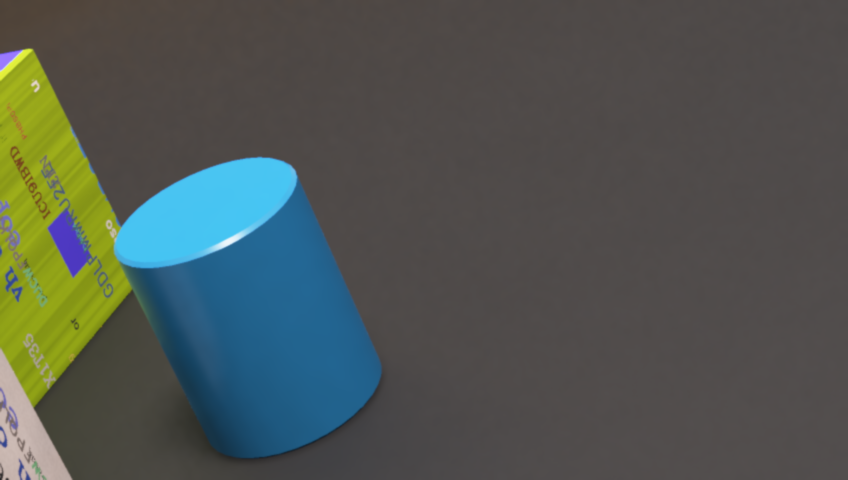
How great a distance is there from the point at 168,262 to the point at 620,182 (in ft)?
0.560

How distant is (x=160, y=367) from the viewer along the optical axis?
2.279 feet

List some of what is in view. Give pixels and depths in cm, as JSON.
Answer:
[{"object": "cylinder", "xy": [250, 307], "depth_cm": 59.5}]

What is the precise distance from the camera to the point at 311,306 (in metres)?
0.605

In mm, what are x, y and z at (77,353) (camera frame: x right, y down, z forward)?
(-119, 39, 723)

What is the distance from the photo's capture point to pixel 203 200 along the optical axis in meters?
0.616

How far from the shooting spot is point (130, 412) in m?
0.675

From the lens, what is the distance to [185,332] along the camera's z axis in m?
0.601

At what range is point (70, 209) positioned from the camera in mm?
728

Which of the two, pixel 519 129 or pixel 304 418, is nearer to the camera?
pixel 304 418

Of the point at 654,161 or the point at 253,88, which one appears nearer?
the point at 654,161

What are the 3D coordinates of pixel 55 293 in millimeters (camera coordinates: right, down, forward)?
(-126, 18, 717)

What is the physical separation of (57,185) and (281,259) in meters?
0.156

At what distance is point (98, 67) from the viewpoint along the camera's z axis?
3.210ft

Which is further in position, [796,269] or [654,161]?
[654,161]

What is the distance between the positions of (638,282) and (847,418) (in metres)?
0.110

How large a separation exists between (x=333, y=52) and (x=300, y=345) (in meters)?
0.301

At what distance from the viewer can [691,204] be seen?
65.9 cm
